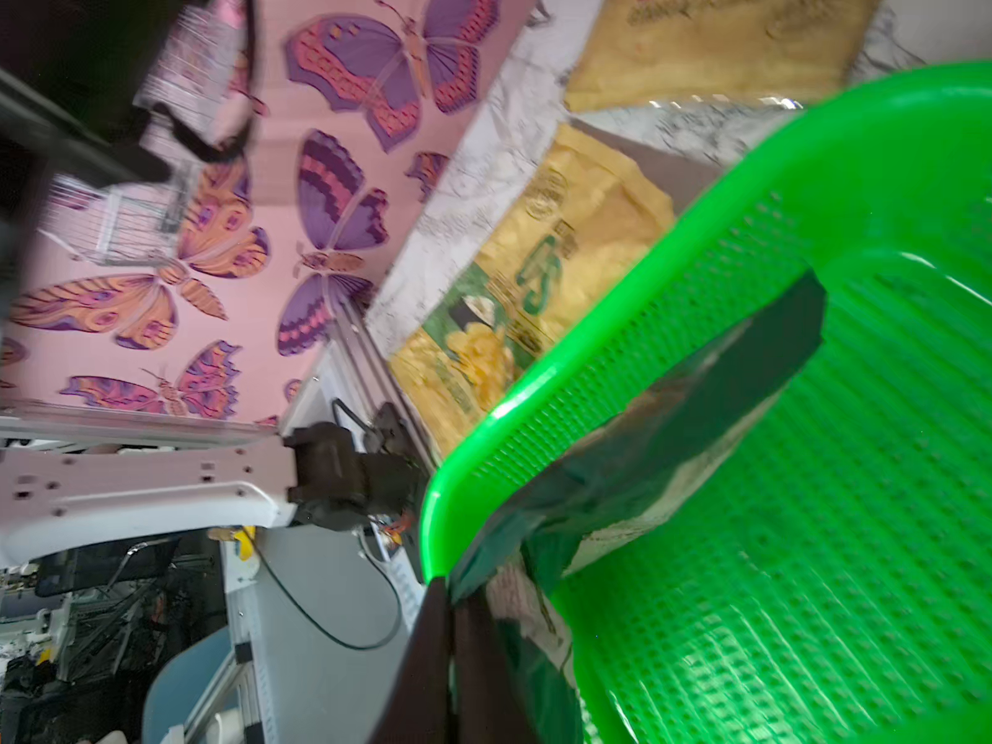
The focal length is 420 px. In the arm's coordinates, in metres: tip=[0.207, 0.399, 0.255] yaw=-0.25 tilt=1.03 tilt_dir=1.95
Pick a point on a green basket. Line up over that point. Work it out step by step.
Green basket: at (839, 600)
Going straight down, the gripper lands at: (727, 543)
Error right in the picture ≈ 0.047 m
Error up in the picture ≈ -0.024 m
Picture right, in the arm's axes = (cos(yaw), sin(yaw)) = (cos(-0.25), sin(-0.25)) = (0.969, -0.247)
Picture up, in the arm's axes = (-sin(yaw), cos(yaw)) = (0.247, 0.969)
Move = error right * picture right + error up * picture up = 0.047 * (0.969, -0.247) + (-0.024) * (0.247, 0.969) = (0.040, -0.035) m
Goal = tip + move = (0.207, 0.399) + (0.040, -0.035) = (0.247, 0.364) m
Distance to move = sqrt(0.040^2 + (-0.035)^2) = 0.053 m
Lined up already (within 0.02 m)? 0.053 >= 0.02, so no
